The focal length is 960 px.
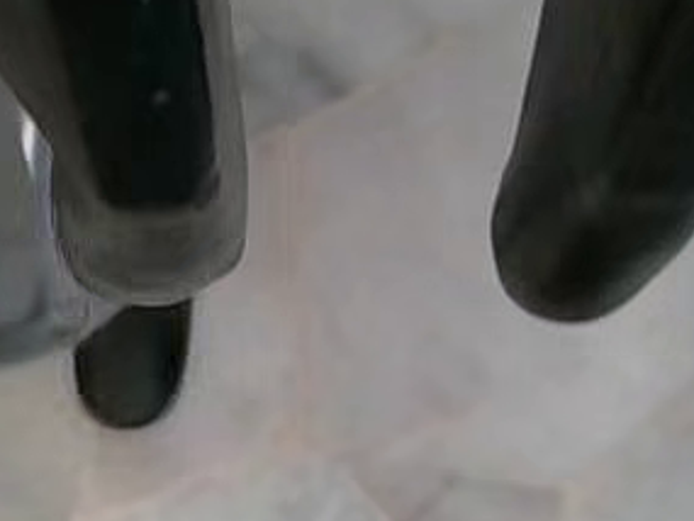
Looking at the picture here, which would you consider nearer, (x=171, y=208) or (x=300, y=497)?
(x=171, y=208)

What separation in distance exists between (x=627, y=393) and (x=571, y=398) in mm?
36

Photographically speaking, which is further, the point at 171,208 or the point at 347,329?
the point at 347,329

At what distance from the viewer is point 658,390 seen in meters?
0.62

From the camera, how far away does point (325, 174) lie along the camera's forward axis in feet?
2.02

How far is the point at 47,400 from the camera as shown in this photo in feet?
1.91

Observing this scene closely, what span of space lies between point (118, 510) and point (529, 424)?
260mm

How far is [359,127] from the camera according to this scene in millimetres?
620

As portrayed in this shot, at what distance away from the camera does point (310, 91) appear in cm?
62.1

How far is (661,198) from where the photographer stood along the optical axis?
7.5 centimetres

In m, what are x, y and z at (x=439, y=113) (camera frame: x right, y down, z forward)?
(0.059, -0.094, 0.626)

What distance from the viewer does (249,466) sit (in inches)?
23.11

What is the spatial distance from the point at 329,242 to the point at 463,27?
0.548 feet

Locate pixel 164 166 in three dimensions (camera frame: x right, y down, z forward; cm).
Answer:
(-1.4, -0.7, 7.1)

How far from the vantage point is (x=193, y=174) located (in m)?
0.07

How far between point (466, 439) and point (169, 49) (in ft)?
1.84

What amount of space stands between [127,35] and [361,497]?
21.88 inches

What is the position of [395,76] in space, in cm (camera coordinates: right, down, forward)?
(3.1, -11.8, 62.6)

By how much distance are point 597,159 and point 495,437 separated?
546 millimetres

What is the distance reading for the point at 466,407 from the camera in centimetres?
60.4
